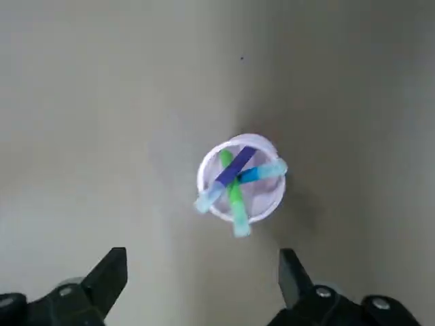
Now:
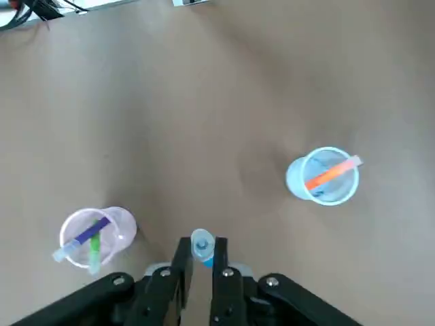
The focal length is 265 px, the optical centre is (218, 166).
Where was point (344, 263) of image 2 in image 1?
out of view
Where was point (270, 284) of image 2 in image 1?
on the gripper
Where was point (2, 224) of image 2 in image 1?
[106, 147]
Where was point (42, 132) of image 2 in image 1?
[146, 18]
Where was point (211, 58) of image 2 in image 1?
out of view
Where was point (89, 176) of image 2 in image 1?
[214, 90]
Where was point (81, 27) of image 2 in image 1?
out of view
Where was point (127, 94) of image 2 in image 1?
out of view
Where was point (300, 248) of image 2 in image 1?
out of view
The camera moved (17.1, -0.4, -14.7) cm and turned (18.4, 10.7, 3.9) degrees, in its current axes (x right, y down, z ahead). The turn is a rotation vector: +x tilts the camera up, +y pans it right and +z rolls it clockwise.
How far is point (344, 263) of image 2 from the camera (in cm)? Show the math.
Match in image 1: out of view, so can't triangulate
Depth by eye ~ 48.8 cm
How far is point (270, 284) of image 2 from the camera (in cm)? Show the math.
Match in image 1: it moves with the camera, so can't triangulate
Depth by eye ~ 10.1 cm
